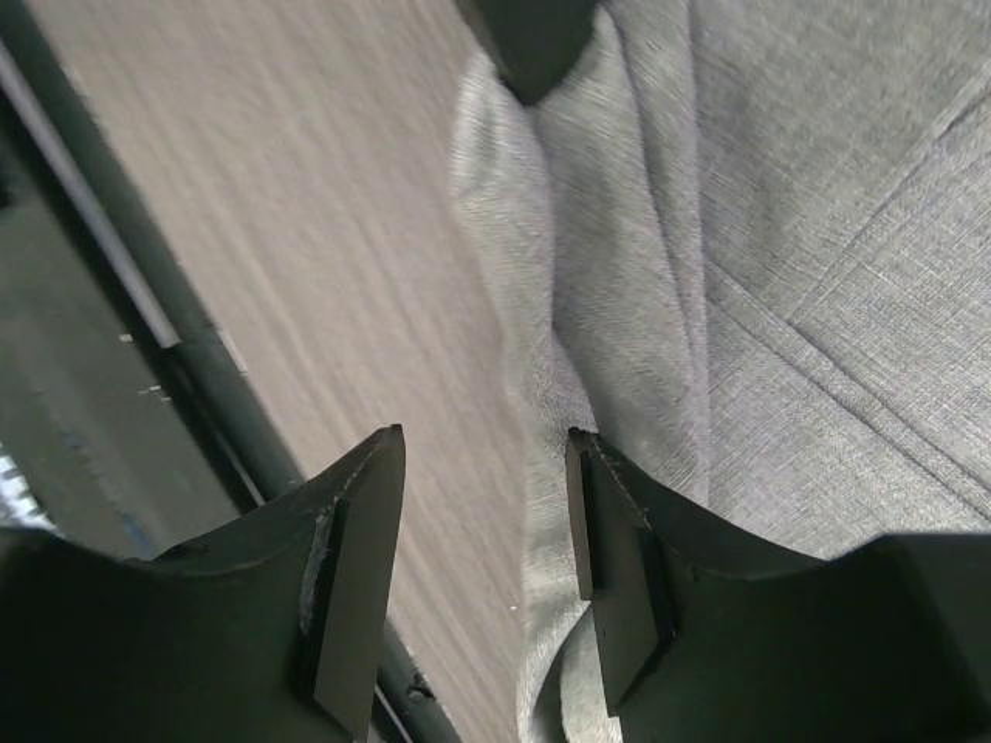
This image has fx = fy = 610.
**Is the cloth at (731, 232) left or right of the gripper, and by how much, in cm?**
right 6.7 centimetres

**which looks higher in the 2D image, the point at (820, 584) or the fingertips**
the fingertips

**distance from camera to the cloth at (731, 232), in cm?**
16.8 centimetres

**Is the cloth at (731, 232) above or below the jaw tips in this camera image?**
above

